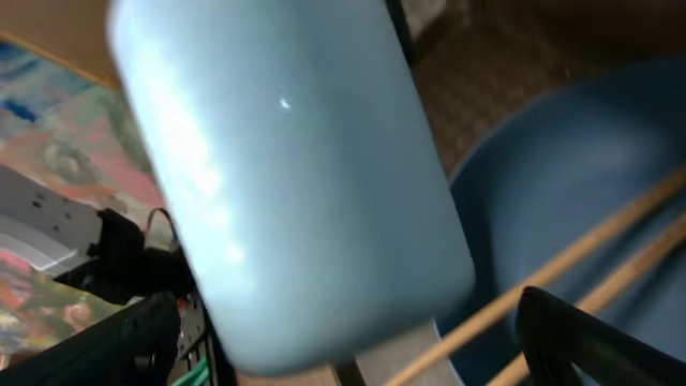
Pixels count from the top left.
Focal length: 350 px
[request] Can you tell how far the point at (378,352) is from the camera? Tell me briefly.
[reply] From where the picture was taken, the point at (378,352) is about 26.7 cm away.
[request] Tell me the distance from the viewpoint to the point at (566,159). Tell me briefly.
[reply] The distance from the camera to the point at (566,159) is 21.5 cm.
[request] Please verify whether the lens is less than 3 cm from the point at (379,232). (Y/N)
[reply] N
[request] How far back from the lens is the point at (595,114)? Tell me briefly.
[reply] From where the picture was taken, the point at (595,114) is about 19.7 cm away.
